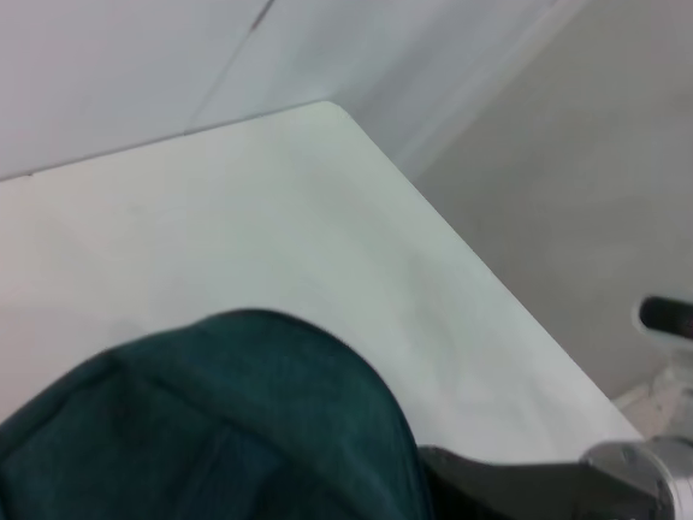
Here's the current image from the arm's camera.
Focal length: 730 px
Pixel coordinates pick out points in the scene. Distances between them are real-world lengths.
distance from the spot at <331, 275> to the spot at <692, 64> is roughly 1.09 m
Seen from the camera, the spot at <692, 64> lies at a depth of 1.37 m.
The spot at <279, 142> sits 0.64 m from the camera.
